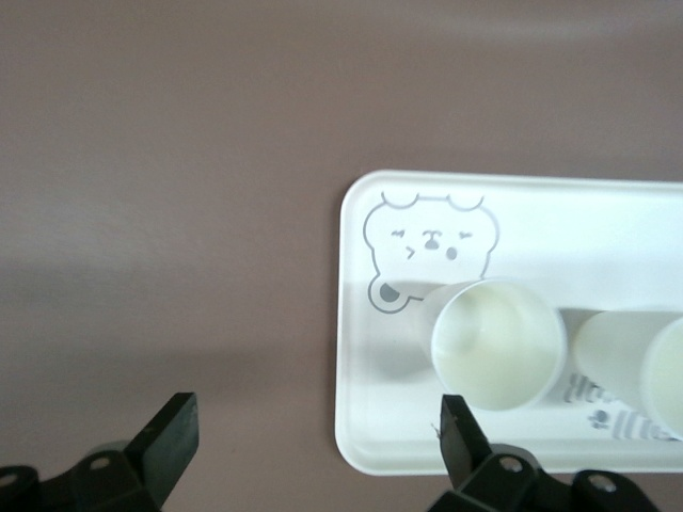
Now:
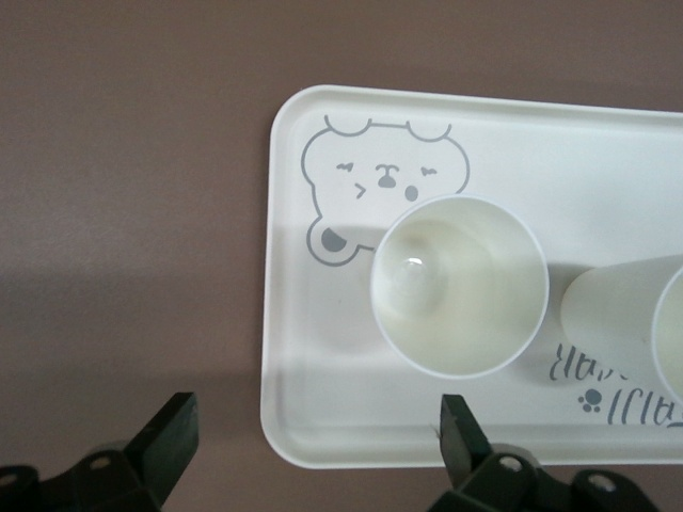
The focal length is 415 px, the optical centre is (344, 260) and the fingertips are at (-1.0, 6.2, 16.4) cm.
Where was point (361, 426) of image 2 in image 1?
[412, 440]
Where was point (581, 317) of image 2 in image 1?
[591, 352]
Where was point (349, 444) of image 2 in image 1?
[403, 455]
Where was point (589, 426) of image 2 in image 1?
[598, 439]
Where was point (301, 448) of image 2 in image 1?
[364, 458]
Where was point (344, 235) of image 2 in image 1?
[397, 288]
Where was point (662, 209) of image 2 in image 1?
[660, 262]
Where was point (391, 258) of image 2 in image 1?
[437, 309]
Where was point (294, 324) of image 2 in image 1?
[358, 359]
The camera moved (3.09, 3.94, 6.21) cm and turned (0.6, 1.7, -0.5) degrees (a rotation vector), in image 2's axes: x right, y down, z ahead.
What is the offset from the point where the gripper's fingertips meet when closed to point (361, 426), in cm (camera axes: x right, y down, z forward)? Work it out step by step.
Same point in image 1: (412, 440)
Lens distortion: small
With the camera's turn undone = (412, 440) rotated by (-0.6, -1.7, 0.5) degrees = (398, 445)
Disparity in x = 398 - 361 = 37 px
Pixels from centre = 398 - 344 = 54 px
Depth = (focal length · move right - pixels from centre · move ahead) / disparity = (415 · 3.09 - 54 · 6.21) / 37 = (1282.35 - 335.34) / 37 = 947.01 / 37 = 25.6 cm
Right of the camera = (x - centre x) · depth / focal length = (361 - 344) · 25.6 / 415 = 1.0 cm
Down from the camera = (y - centre y) · depth / focal length = (426 - 260) · 25.6 / 415 = 10.2 cm
From the fingertips = (right, down, depth) - fingertips = (1.0, 10.2, 25.6) - (-1.0, 6.2, 16.4) = (2.0, 4.0, 9.2) cm
Between the fingers? no
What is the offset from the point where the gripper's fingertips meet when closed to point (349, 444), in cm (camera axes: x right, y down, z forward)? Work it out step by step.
Same point in image 1: (403, 455)
Lens distortion: small
With the camera's turn undone = (403, 455) rotated by (-0.6, -1.7, 0.5) degrees = (389, 460)
Disparity in x = 389 - 349 = 40 px
Pixels from centre = 389 - 344 = 45 px
Depth = (focal length · move right - pixels from centre · move ahead) / disparity = (415 · 3.09 - 45 · 6.21) / 40 = (1282.35 - 279.45) / 40 = 1002.9 / 40 = 25.1 cm
Right of the camera = (x - centre x) · depth / focal length = (349 - 344) · 25.1 / 415 = 0.3 cm
Down from the camera = (y - centre y) · depth / focal length = (444 - 260) · 25.1 / 415 = 11.1 cm
From the fingertips = (right, down, depth) - fingertips = (0.3, 11.1, 25.1) - (-1.0, 6.2, 16.4) = (1.3, 4.9, 8.7) cm
Between the fingers? no
